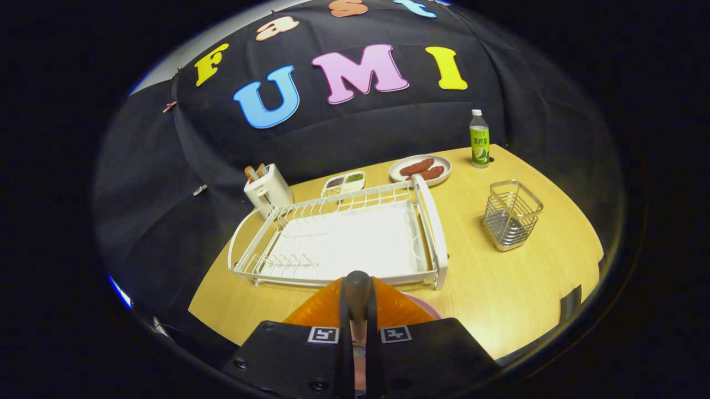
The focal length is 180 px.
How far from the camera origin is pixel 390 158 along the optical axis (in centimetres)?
76.2

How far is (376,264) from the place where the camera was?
0.33 meters

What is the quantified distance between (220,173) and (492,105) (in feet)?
4.88

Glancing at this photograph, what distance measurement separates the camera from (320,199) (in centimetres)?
45.5

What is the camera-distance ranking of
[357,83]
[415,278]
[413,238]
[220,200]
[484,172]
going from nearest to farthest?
[415,278] → [413,238] → [484,172] → [357,83] → [220,200]

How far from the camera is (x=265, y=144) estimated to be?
0.70 m

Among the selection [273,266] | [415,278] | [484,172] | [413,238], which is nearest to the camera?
[415,278]

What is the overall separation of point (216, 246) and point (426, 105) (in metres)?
1.35

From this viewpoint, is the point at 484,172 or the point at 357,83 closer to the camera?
the point at 484,172

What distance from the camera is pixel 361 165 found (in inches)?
30.79

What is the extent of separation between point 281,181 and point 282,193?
66mm

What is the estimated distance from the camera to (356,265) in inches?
13.44

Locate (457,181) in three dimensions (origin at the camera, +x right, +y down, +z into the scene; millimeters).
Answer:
(282, -84, 467)

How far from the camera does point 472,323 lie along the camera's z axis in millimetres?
167

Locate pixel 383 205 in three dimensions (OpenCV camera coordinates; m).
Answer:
(0.059, -0.004, 0.457)

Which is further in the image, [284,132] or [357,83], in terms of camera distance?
[284,132]

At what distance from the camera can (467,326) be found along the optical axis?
167 millimetres

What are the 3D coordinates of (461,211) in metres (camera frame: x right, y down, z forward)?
(0.236, 0.012, 0.373)

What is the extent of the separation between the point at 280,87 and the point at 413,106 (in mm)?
568

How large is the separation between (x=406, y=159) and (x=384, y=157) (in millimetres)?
171

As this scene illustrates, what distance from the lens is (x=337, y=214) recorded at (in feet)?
1.63

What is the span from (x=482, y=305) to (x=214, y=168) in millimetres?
1181
